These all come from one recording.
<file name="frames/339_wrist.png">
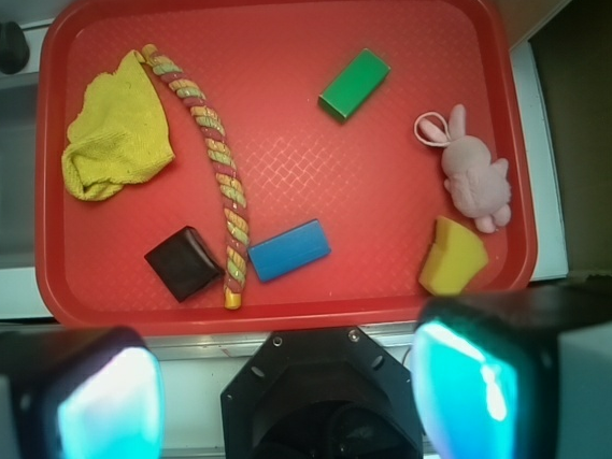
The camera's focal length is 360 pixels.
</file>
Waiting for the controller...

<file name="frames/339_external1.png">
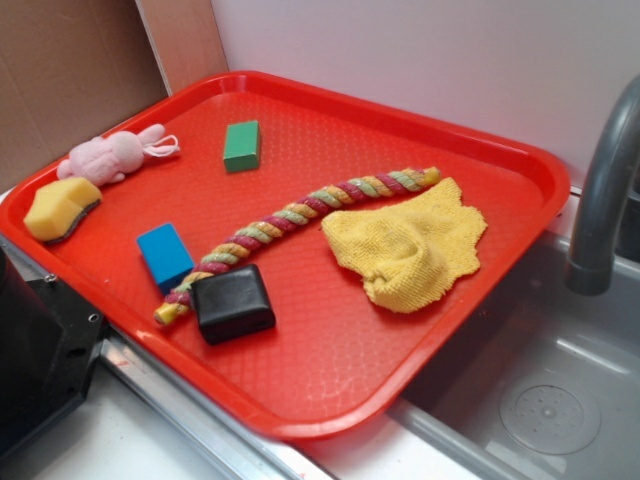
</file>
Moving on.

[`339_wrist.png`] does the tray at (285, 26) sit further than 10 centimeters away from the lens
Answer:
yes
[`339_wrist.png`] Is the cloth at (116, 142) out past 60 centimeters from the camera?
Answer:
no
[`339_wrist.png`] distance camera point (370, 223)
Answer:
29.1 centimeters
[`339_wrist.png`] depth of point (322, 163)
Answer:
29.2 centimeters
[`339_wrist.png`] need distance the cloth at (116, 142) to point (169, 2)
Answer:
13.4 centimeters
